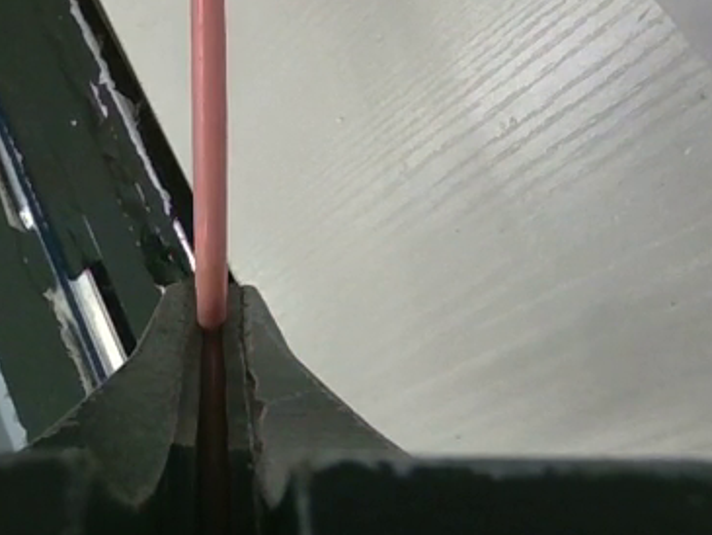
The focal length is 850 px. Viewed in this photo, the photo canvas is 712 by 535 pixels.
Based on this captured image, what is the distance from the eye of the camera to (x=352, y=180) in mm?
238

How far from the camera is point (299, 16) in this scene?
242 millimetres

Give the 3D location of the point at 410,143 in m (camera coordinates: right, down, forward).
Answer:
(0.014, -0.033, 0.227)

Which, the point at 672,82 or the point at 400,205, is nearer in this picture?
the point at 672,82

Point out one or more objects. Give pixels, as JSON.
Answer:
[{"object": "wire", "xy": [201, 28]}]

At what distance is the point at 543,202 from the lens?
21.0 centimetres

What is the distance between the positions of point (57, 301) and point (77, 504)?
0.286m

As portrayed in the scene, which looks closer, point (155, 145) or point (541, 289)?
point (541, 289)

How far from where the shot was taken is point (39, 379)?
1.026 feet

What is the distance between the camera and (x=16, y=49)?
1.015 ft

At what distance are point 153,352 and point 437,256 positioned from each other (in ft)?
0.426

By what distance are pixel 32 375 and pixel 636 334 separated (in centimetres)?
22.0

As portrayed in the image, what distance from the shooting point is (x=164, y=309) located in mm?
125

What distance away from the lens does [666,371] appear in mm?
200

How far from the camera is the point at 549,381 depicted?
8.42 inches

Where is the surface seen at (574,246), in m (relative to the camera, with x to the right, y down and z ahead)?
(0.050, -0.005, 0.208)

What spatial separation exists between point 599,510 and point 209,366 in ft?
0.240

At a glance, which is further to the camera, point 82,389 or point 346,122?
point 82,389
